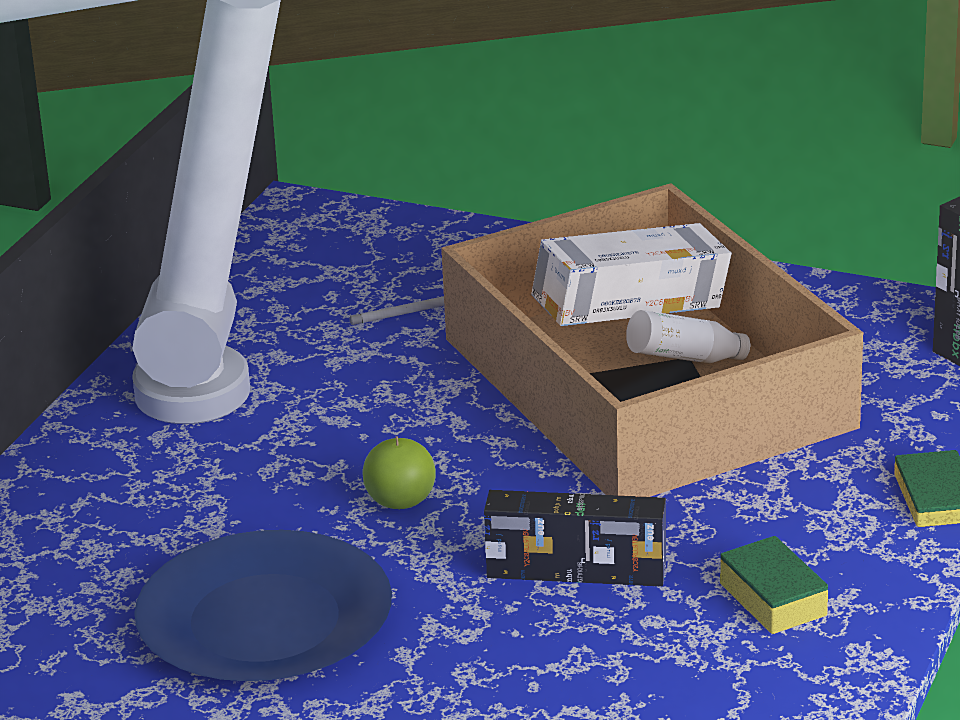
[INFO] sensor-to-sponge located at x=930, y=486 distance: 9.8 feet
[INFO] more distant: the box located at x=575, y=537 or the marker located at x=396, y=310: The marker
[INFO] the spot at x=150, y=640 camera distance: 9.2 feet
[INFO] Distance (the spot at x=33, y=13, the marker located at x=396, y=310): 2.0 feet
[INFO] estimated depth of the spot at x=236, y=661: 9.2 feet
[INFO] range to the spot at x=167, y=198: 11.2 feet
